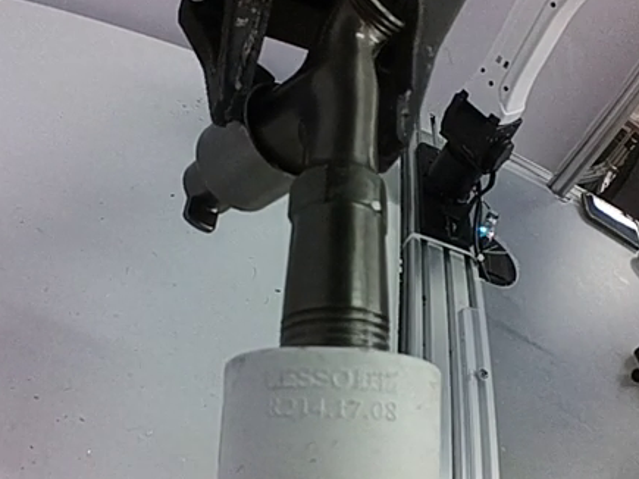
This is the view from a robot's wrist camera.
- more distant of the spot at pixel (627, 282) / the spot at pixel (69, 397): the spot at pixel (627, 282)
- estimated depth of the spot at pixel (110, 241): 16.6 in
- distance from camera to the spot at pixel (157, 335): 14.8 in
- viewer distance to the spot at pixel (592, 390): 19.8 in
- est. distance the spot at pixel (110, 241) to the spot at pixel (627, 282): 29.4 in
